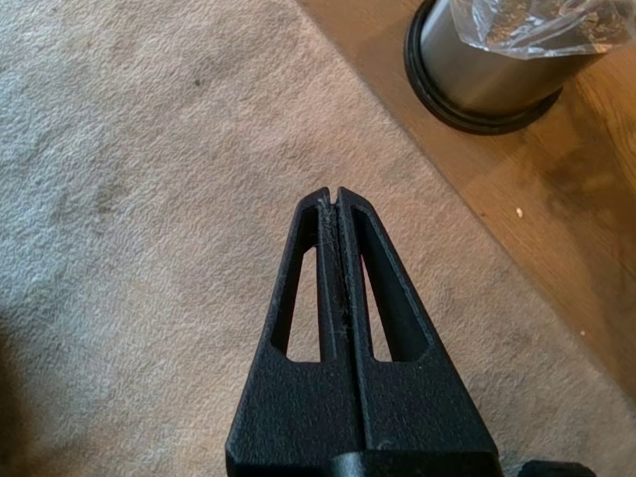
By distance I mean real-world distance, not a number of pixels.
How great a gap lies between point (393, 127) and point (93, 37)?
434mm

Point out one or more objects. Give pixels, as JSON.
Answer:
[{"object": "bin", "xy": [491, 61]}]

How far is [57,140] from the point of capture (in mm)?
668

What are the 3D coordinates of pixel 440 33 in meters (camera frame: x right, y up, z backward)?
(0.153, 0.257, -0.646)

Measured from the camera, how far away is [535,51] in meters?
0.440

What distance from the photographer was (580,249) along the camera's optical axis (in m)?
0.717

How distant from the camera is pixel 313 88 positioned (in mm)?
709

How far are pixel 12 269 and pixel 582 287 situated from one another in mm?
756

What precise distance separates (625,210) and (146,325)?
0.668 m

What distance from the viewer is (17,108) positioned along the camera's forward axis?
66.8 centimetres

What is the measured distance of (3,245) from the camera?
64.4 cm

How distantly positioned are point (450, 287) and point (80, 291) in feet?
1.589

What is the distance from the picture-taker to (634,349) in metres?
0.706

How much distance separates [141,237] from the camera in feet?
2.167

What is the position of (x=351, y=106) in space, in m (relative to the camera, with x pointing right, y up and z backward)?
(0.045, 0.182, -0.710)
